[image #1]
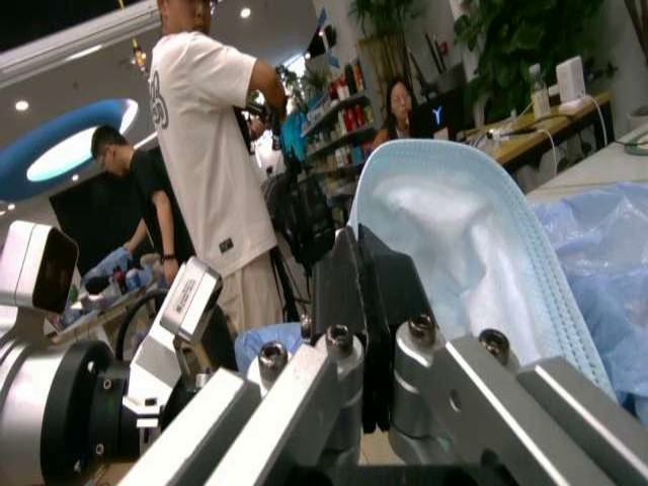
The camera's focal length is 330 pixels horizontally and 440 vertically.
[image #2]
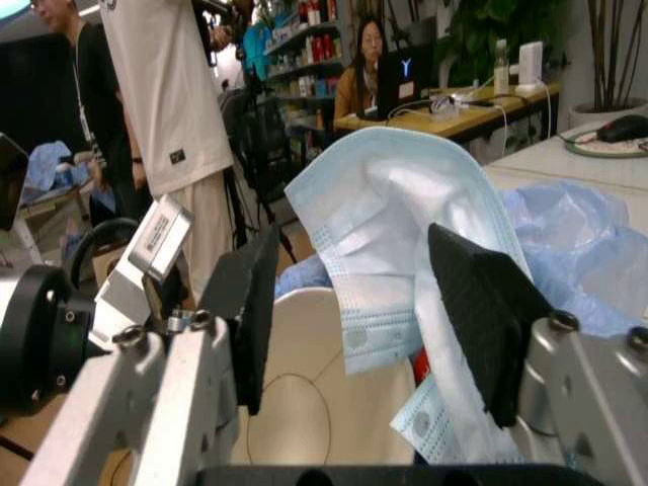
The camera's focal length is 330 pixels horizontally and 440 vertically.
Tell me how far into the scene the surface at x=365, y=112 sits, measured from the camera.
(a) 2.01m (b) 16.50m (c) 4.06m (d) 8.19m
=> (a)
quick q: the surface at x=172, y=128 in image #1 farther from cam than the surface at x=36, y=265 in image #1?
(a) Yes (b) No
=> (a)
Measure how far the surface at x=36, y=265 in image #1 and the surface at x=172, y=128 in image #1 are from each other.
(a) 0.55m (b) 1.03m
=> (b)
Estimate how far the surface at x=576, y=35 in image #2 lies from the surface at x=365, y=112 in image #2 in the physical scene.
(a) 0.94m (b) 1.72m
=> (b)
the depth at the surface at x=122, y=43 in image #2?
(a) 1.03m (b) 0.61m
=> (a)
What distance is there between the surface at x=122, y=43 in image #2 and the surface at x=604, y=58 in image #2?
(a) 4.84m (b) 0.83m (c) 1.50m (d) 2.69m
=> (d)
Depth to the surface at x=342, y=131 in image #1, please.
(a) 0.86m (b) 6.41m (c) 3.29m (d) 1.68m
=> (c)
